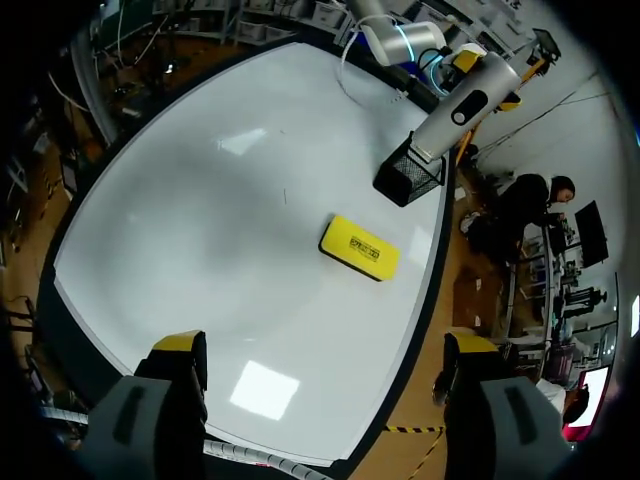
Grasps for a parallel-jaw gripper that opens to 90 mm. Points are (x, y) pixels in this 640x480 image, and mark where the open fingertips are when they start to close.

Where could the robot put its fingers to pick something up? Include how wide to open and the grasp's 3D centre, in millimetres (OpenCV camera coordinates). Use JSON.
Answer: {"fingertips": [[339, 276], [363, 225]], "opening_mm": 86, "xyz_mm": [37, 6, 291]}

